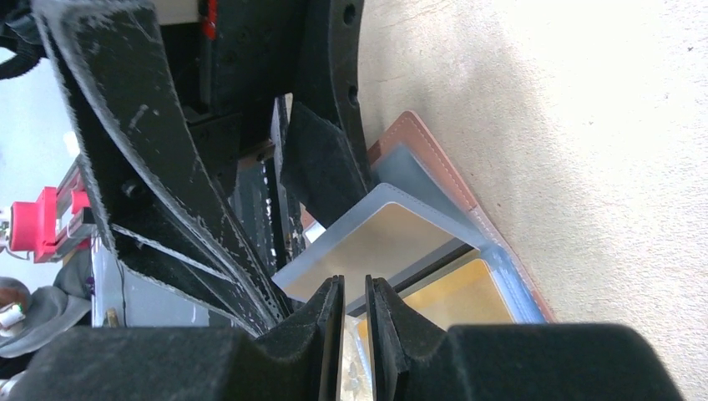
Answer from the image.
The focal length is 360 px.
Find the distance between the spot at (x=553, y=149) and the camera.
15.0cm.
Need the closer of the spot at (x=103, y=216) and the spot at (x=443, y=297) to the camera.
The spot at (x=103, y=216).
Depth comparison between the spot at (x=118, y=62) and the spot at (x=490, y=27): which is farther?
The spot at (x=490, y=27).
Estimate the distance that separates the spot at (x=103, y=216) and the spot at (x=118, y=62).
6.1cm.
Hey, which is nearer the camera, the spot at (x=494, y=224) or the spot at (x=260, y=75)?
The spot at (x=260, y=75).
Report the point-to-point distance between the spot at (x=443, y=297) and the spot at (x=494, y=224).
4.2cm.
